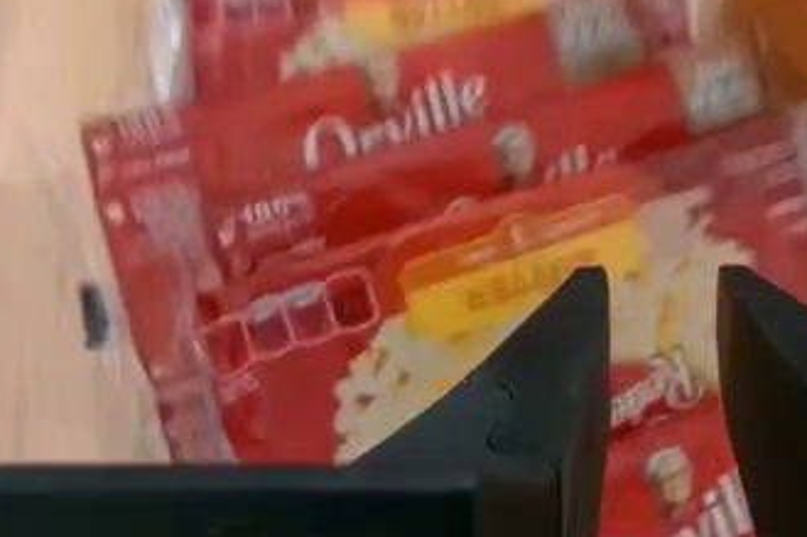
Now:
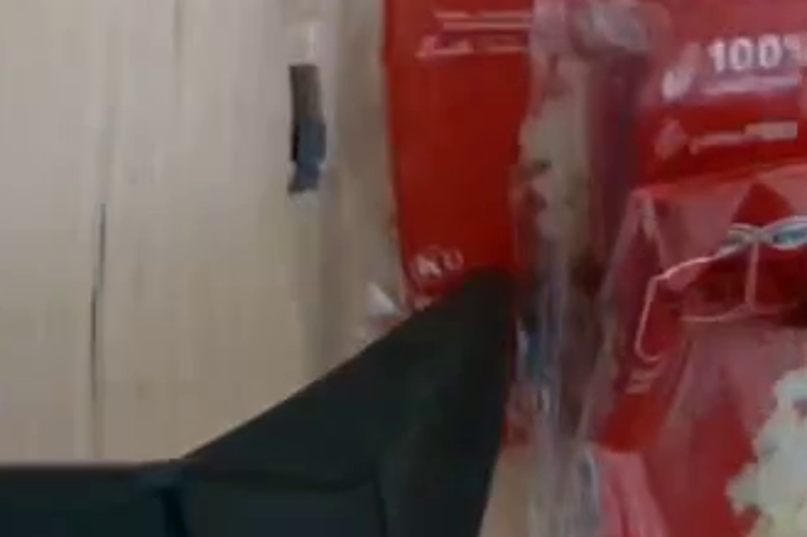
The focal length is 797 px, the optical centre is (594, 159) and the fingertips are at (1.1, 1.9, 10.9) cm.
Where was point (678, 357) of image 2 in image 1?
[251, 376]
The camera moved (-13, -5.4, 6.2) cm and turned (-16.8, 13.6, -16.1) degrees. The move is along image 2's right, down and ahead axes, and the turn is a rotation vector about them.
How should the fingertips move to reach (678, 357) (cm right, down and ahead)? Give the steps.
In image 1: (251, 376)
Lens distortion: small
Without the rotation = (251, 376) rotated by (16.8, -13.6, 16.1) degrees = (-14, 8)
Parallax in x = -14 − 678 = -692 px
Pixels from centre = -14 − 594 = -608 px
Depth = (focal length × move right − pixels from centre × move ahead) / parallax = (797 × (-13) − (-608) × 6.2) / (-692) = (-10361 − (-3769.6)) / (-692) = -6591.4 / (-692) = 9.5 cm
Right of the camera = (x − centre x) × depth / focal length = (678 − 594) × 9.5 / 797 = 1.0 cm
Down from the camera = (y − centre y) × depth / focal length = (357 − 159) × 9.5 / 797 = 2.4 cm
Offset = (right, down, depth) − fingertips = (1.0, 2.4, 9.5) − (1.1, 1.9, 10.9) = (-0.1, 0.5, -1.4) cm
Would closing now pinch that exact spot? yes
